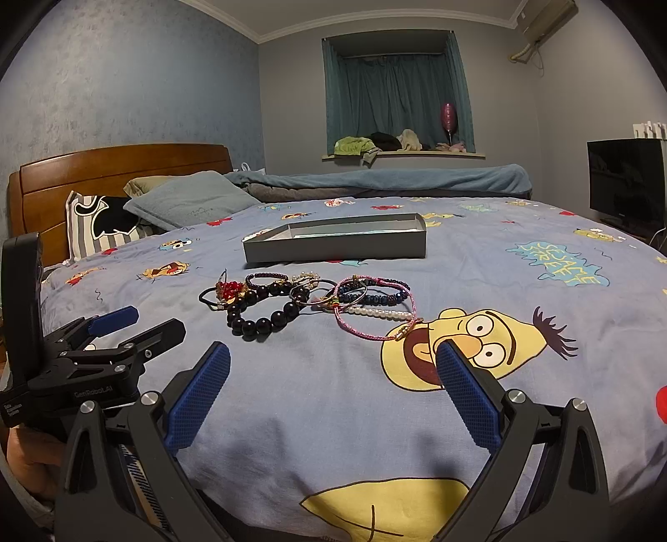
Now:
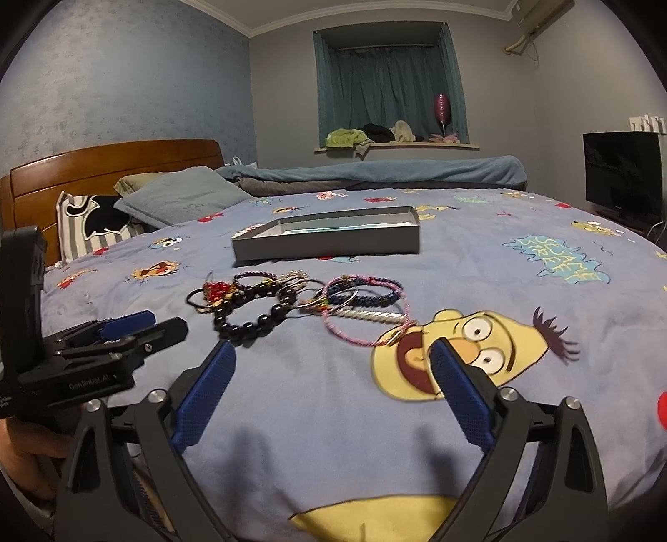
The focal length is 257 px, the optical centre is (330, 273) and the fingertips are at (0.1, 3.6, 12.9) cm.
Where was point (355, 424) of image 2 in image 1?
[366, 412]
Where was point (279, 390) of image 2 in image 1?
[293, 380]
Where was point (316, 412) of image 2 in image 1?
[328, 400]
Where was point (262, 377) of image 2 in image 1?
[275, 368]
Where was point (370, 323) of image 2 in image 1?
[379, 320]
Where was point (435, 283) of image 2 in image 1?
[440, 285]
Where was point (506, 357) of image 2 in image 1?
[506, 351]
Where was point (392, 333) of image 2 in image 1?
[399, 329]
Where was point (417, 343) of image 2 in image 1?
[423, 338]
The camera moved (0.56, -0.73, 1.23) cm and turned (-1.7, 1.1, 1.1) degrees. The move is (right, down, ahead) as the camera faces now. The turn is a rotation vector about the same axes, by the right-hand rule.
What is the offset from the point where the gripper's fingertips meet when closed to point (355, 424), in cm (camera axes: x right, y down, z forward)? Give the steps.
Same point in image 1: (366, 412)
Lens distortion: too large to triangulate
Depth ≈ 12.6 cm
Right of the camera ≈ 1.4 cm
Down from the camera ≈ 8.4 cm
Offset = (right, down, depth) - fingertips = (1.4, 8.4, 12.6) - (0.1, 3.6, 12.9) = (1.3, 4.8, -0.3) cm
Is that point where the fingertips would close? no
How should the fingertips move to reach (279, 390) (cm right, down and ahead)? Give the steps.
Same point in image 1: (293, 380)
Lens distortion: too large to triangulate
Depth ≈ 15.3 cm
Right of the camera ≈ -3.3 cm
Down from the camera ≈ 7.6 cm
Offset = (right, down, depth) - fingertips = (-3.3, 7.6, 15.3) - (0.1, 3.6, 12.9) = (-3.4, 4.0, 2.4) cm
Is that point where the fingertips would close? no
